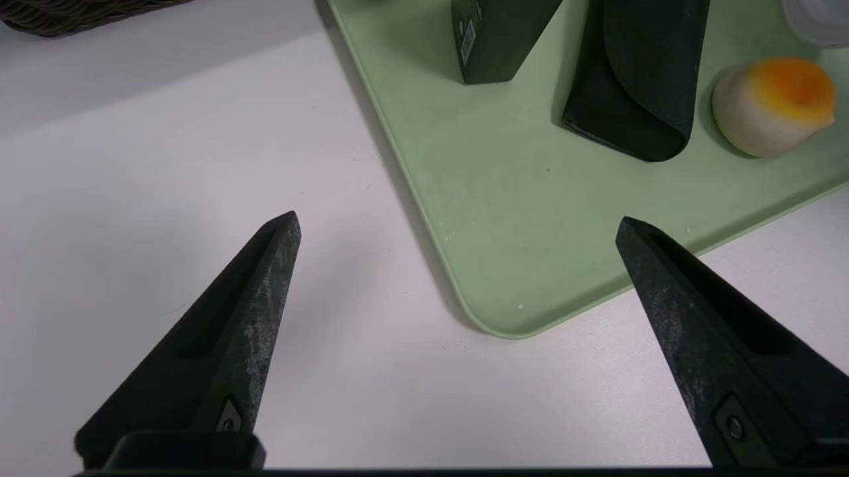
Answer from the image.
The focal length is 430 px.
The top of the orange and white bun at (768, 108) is 3.7 cm above the work surface.
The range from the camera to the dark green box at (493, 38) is 22.3 cm.
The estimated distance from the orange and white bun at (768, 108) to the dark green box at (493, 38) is 17.6 cm.
